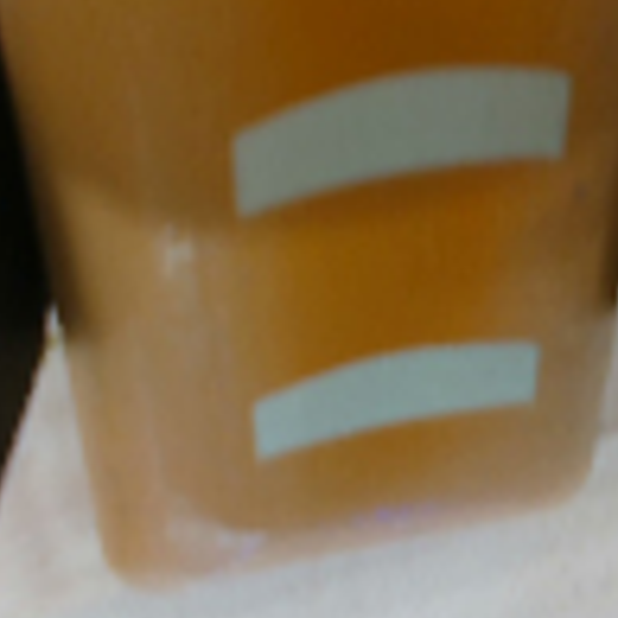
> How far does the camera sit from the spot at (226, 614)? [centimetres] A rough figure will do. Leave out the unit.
12
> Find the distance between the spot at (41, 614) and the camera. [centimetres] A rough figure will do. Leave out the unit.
12
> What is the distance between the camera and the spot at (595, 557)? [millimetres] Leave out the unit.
126
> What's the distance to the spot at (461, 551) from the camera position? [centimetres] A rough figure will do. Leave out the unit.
12
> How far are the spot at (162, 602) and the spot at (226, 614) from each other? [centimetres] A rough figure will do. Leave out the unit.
1
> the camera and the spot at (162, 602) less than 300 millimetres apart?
yep
